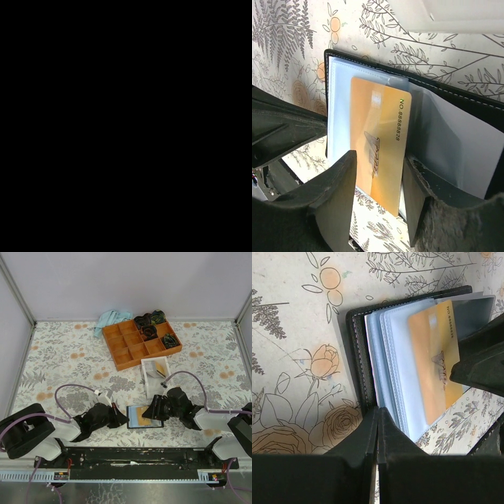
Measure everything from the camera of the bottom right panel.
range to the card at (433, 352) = 168 mm
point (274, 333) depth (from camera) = 106 mm
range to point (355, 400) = 143 mm
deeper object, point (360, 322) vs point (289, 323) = point (360, 322)
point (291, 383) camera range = 114 mm
